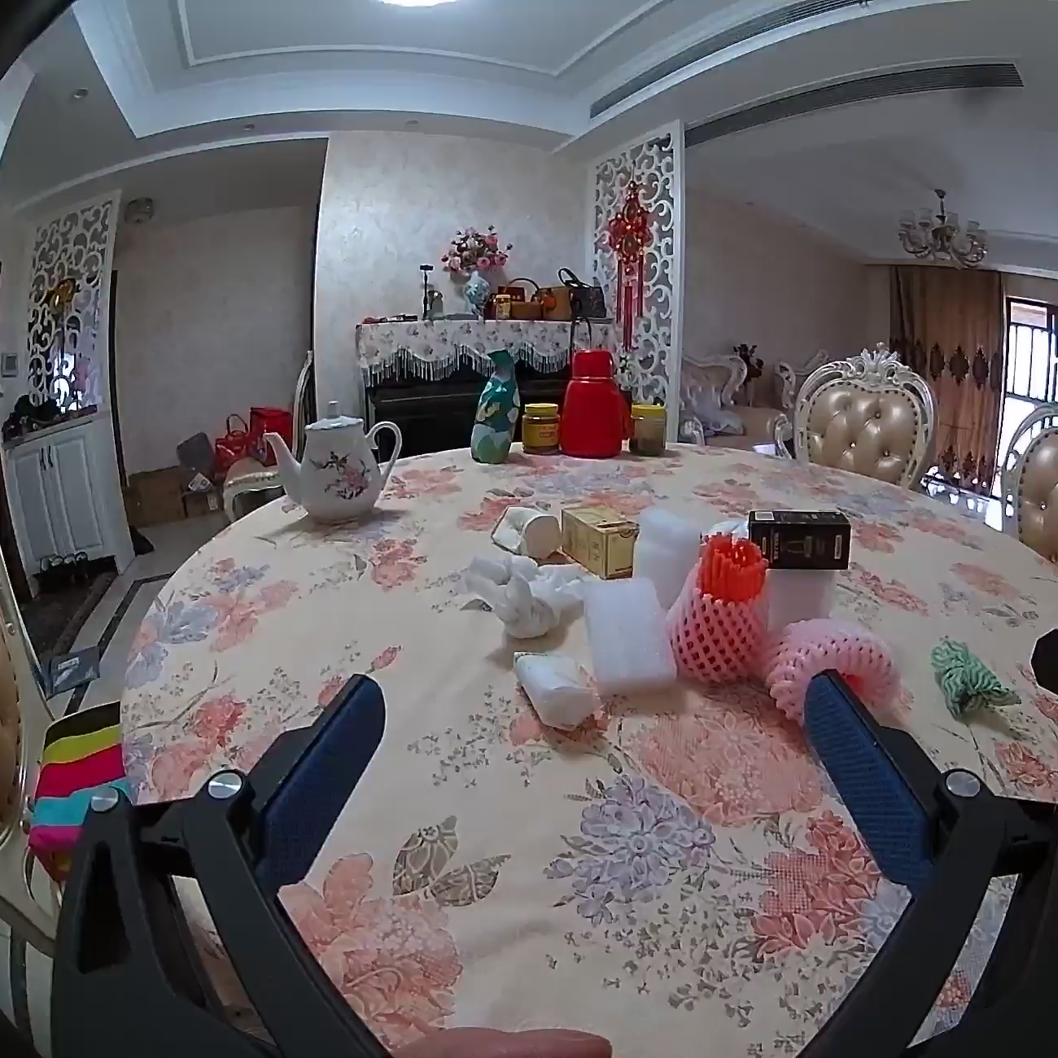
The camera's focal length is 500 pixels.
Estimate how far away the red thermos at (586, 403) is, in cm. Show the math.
True size ≈ 13.9 cm
Edges: (561, 403), (624, 403)
Size in the image = 624 − 561 = 63 px
Distance from the camera = focal length × true size ÷ size in the image = 500 × 13.9 ÷ 63 = 110.3 cm
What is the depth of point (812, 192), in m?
3.178
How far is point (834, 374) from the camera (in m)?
1.546
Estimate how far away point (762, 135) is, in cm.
214.4
